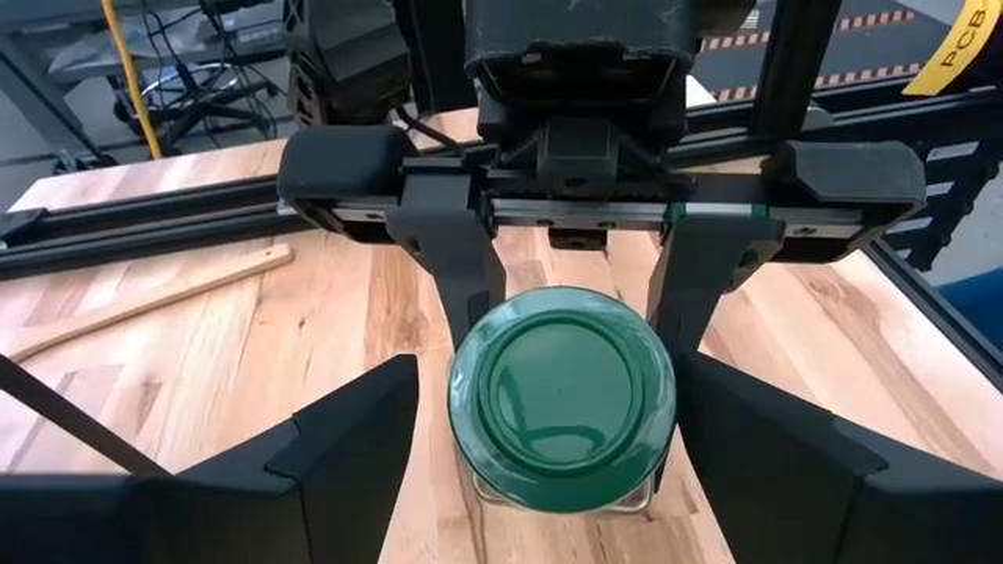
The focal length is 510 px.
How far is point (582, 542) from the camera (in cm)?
24.8
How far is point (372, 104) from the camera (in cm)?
38.5
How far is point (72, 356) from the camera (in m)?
0.37
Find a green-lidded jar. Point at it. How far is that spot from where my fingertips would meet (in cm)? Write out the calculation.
Where the fingertips would meet: pixel (552, 376), depth: about 11.0 cm
Green-lidded jar: pixel (561, 378), depth: about 9.8 cm
Ahead = object depth - fingertip depth = 9.8 - 11.0 = -1.2 cm
Right of the fingertips: about 0.1 cm
Down from the fingertips: about -0.2 cm
Distance = sqrt(ahead^2 + right^2 + down^2) = sqrt((-1.2)^2 + 0.1^2 + (-0.2)^2) = 1.2 cm
